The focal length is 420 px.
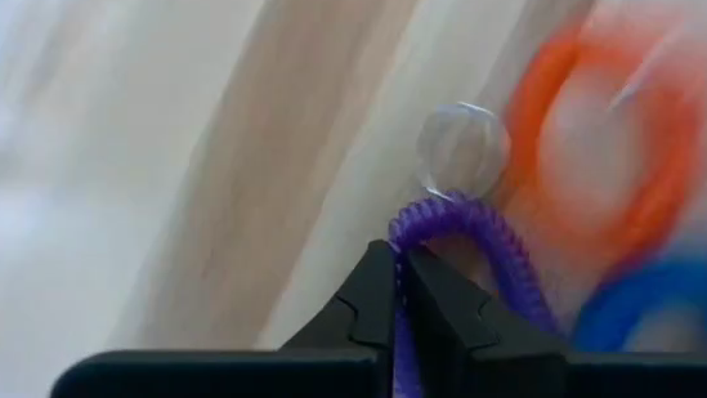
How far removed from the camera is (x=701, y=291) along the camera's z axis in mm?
92

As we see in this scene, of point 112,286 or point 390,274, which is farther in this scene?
point 112,286

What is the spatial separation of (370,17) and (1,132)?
131 millimetres

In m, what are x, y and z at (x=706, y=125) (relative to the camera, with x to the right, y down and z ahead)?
(0.082, -0.017, 0.095)

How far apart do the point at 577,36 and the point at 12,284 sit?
18.4 centimetres

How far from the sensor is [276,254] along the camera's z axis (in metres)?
0.117

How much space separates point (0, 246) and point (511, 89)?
0.167m

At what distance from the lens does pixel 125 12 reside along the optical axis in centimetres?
13.4

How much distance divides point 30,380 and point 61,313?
0.078 feet

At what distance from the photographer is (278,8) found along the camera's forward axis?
0.399 feet

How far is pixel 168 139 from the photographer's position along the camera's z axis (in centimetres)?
12.7

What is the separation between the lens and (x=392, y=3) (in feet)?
0.374

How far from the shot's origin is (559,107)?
0.336 ft

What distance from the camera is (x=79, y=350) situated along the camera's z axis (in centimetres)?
12.9

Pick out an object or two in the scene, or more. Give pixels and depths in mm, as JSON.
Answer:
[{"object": "orange coil", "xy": [612, 141], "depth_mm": 99}]

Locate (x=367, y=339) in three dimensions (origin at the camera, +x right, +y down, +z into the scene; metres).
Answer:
(0.002, 0.020, 0.061)

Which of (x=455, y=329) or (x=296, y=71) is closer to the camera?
(x=455, y=329)
